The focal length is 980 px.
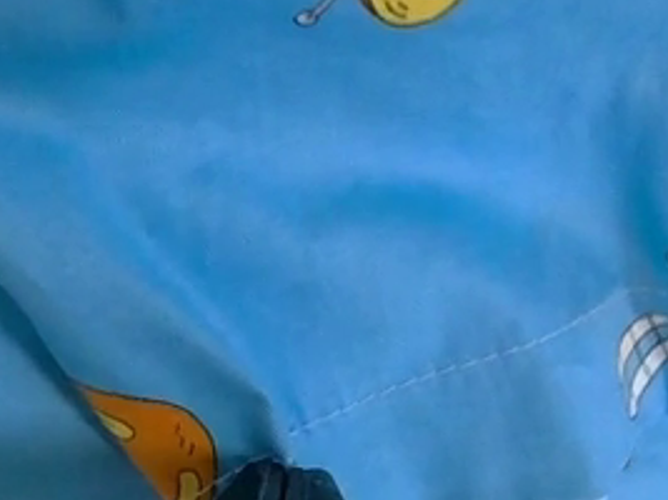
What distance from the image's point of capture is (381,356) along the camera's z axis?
144 millimetres

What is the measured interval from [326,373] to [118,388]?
30mm

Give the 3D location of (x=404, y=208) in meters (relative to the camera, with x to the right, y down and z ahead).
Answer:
(0.010, -0.006, 0.144)

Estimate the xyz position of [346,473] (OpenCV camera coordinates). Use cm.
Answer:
(0.2, 3.4, 14.4)

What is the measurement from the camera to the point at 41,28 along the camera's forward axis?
12.0 cm

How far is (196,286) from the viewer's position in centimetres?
13.0

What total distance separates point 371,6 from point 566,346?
0.207 feet

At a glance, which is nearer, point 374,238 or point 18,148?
point 18,148

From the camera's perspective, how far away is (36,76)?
0.12m

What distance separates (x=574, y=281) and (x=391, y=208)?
0.04 meters

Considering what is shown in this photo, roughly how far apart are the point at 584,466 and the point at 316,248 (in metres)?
0.06

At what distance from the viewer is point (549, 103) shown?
0.15 meters

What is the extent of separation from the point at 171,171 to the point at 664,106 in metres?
0.08

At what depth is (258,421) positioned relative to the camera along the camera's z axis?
13.5cm

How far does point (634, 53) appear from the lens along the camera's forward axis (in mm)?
151

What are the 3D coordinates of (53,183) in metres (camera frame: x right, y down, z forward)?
(-0.034, -0.008, 0.121)

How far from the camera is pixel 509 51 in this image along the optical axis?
0.474 ft

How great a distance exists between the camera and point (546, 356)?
0.516 feet

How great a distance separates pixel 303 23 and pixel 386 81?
0.57 inches

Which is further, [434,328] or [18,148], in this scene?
[434,328]
